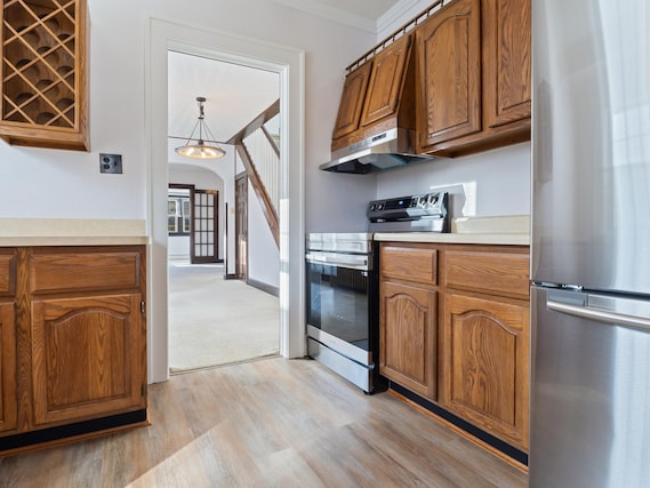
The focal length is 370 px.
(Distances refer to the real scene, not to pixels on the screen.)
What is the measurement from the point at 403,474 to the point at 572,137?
1.25 m

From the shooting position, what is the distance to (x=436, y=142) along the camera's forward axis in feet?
6.88

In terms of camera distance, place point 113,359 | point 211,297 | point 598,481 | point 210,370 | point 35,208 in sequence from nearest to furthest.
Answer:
point 598,481
point 113,359
point 35,208
point 210,370
point 211,297

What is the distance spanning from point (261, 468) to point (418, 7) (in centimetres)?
289

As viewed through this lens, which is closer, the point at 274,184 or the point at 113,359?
the point at 113,359

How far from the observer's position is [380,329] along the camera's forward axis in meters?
2.06

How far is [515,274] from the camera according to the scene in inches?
55.1

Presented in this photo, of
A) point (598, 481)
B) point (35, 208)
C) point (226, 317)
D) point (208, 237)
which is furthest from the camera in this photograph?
point (208, 237)

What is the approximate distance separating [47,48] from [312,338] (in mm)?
2275

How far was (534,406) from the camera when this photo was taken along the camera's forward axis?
1126 millimetres

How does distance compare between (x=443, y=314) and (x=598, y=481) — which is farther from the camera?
(x=443, y=314)

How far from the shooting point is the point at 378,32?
292 centimetres

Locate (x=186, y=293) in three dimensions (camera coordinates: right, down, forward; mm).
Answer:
(-1991, 706, 5196)

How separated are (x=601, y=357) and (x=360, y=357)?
4.30ft

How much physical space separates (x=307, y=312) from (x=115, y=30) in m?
2.11

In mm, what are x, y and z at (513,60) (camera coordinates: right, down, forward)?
(844, -827, 1692)

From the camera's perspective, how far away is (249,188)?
6227 mm

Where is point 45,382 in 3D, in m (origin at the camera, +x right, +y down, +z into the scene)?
(-1.13, 0.56, 1.43)

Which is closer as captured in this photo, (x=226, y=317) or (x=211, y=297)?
(x=226, y=317)

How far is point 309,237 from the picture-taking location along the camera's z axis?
2624 millimetres

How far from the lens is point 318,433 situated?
164 cm

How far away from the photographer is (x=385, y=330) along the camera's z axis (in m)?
2.02

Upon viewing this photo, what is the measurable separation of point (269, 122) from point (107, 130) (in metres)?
3.57
